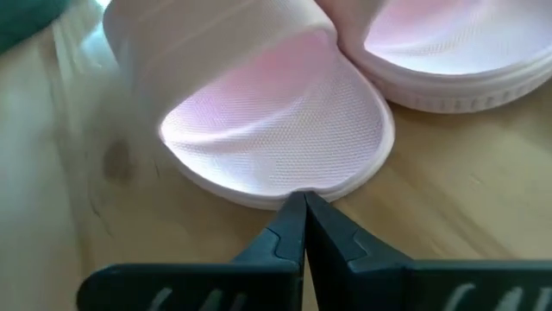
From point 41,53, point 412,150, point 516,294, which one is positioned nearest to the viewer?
point 516,294

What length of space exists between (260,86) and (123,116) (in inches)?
3.76

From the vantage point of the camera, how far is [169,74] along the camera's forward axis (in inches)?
4.34

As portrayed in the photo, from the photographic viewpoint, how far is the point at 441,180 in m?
0.112

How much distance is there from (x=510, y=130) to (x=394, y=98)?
0.048 meters

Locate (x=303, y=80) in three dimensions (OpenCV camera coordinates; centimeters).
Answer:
(1.1, -3.7, 13.9)

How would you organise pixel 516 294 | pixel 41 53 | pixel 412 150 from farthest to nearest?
pixel 41 53 > pixel 412 150 > pixel 516 294

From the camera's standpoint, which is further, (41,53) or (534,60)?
(41,53)

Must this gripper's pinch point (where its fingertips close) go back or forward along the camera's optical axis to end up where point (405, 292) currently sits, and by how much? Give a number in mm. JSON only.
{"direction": "back", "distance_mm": 72}

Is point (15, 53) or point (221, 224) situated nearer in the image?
point (221, 224)

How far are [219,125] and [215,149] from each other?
0.012 meters

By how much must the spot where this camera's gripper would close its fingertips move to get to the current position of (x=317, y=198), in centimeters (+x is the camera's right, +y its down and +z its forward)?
(0.2, -0.4, -1.1)

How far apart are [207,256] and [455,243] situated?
0.313 feet

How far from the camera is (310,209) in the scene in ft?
0.289

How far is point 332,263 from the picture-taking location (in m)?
0.070

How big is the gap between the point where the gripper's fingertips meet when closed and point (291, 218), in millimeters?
30

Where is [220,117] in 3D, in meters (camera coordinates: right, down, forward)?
(-0.029, -0.019, 0.135)

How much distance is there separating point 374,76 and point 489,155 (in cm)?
5.8

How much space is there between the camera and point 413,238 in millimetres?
103

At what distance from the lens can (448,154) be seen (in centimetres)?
11.7

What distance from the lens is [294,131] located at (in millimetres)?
128

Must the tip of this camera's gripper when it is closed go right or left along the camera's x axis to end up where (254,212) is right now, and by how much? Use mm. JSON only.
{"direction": "left", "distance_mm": 22}

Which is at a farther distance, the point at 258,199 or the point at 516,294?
the point at 258,199

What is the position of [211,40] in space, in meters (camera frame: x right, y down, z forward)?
(-0.028, -0.046, 0.110)

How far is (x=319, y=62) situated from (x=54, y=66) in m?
0.220

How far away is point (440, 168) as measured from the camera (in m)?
0.115

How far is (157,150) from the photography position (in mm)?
153
